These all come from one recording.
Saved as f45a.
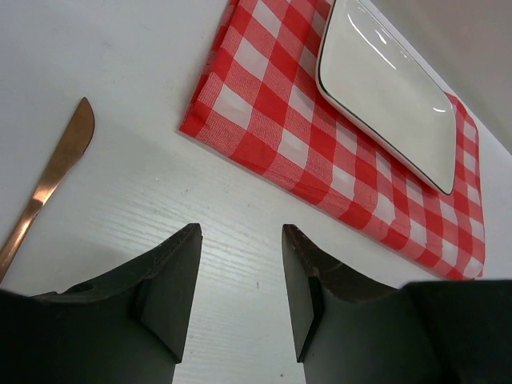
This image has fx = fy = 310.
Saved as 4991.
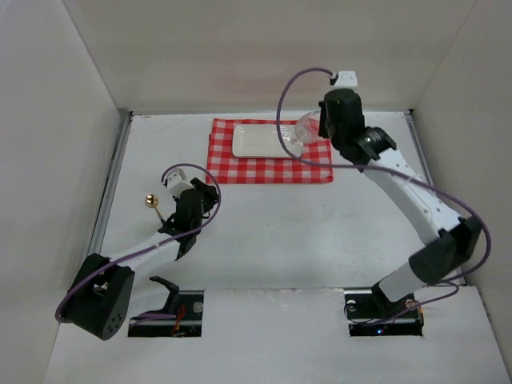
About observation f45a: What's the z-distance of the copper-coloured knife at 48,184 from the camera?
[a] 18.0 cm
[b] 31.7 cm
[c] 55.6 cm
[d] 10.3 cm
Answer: [a]
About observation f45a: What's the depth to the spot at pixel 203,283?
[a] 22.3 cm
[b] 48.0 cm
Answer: [a]
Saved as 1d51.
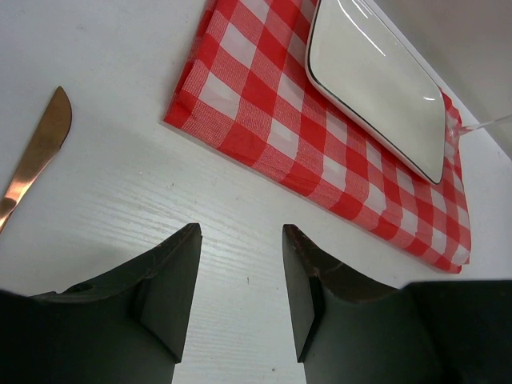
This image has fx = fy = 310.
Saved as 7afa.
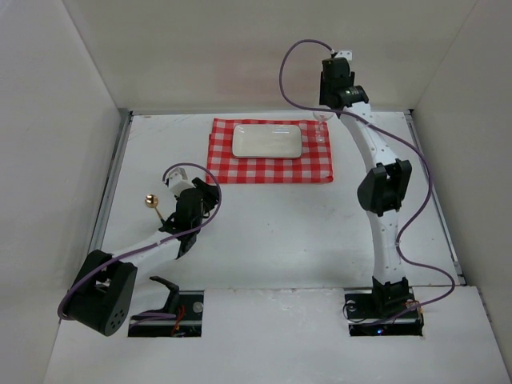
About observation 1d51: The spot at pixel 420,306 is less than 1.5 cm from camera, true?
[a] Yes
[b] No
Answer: [b]
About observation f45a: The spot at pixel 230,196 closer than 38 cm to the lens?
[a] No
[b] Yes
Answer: [b]
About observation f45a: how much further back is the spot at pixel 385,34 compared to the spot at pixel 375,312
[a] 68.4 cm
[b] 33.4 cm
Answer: [b]
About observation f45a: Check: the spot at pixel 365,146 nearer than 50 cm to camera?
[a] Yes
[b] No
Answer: [a]
